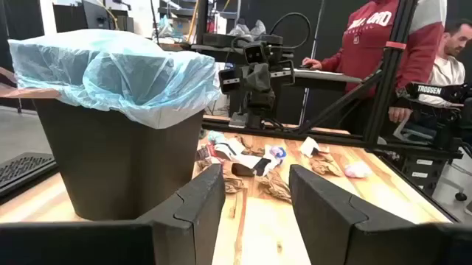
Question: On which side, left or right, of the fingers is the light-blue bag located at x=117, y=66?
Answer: Left, judging by the image.

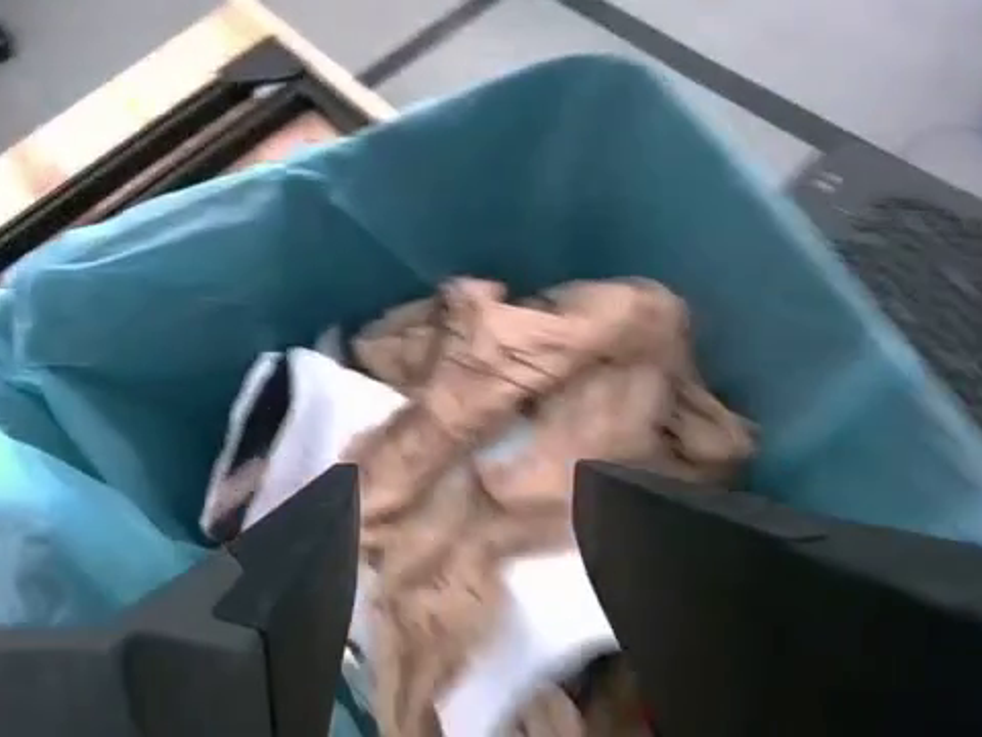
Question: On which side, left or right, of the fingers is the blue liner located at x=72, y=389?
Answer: Left, judging by the image.

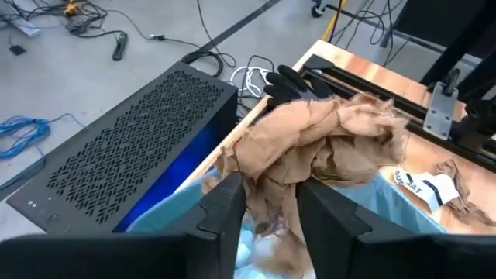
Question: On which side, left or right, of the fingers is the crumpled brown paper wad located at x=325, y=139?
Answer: Right, judging by the image.

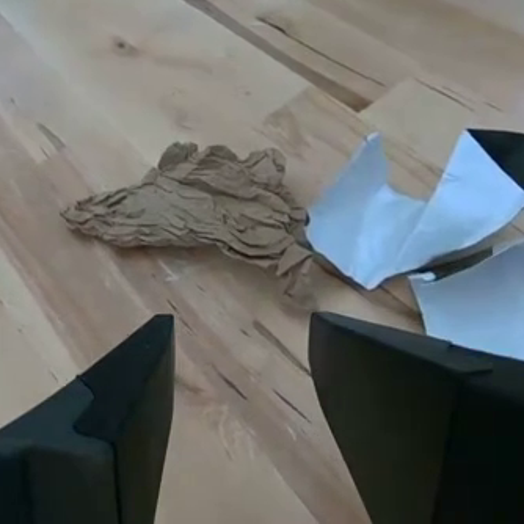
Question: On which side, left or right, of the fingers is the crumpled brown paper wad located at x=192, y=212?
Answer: Left, judging by the image.

